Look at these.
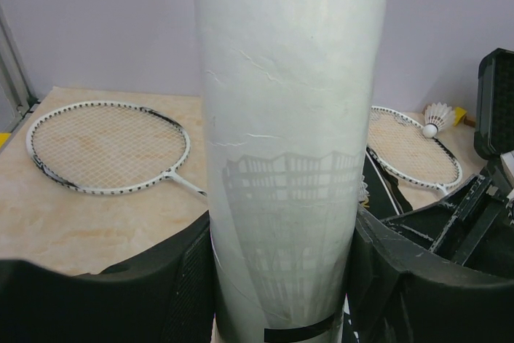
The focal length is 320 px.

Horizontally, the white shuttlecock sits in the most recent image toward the right.
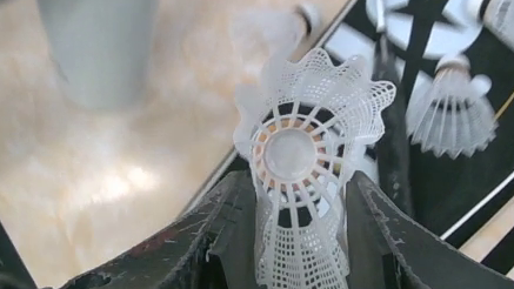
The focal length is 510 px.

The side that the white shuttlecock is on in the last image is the right.
